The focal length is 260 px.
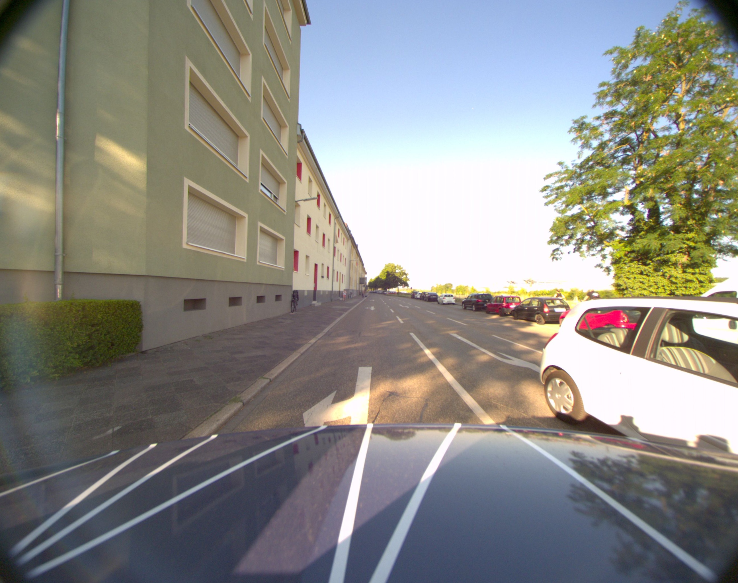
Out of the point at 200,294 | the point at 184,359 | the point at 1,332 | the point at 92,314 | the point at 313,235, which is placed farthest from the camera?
the point at 313,235

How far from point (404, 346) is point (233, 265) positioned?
244 inches

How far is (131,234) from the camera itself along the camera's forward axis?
5157mm

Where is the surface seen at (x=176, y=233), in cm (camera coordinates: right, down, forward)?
(-461, -144, 615)

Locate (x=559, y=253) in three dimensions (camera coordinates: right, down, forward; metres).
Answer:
(12.77, -2.75, 17.52)

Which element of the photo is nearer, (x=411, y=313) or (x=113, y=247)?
(x=113, y=247)

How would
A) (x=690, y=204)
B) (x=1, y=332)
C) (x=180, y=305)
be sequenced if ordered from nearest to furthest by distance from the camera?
(x=1, y=332)
(x=180, y=305)
(x=690, y=204)

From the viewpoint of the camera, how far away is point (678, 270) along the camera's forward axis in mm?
13595

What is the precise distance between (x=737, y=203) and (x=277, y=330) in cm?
2007

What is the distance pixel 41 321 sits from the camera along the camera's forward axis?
3587 mm

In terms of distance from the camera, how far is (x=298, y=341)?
8.20 metres

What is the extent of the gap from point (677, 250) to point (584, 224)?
7.21 metres

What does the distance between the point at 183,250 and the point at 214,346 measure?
2551mm

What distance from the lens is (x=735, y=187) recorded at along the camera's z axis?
10.4 m

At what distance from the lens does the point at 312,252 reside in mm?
20360

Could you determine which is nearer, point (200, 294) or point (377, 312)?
point (200, 294)

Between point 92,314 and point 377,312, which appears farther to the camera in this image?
point 377,312

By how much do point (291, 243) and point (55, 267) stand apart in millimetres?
10346

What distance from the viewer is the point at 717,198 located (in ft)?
39.5

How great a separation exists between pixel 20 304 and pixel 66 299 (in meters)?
0.53

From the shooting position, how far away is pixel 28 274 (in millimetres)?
4431

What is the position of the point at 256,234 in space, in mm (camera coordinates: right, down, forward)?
(-4485, -2378, 10251)

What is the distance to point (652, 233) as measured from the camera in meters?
14.1
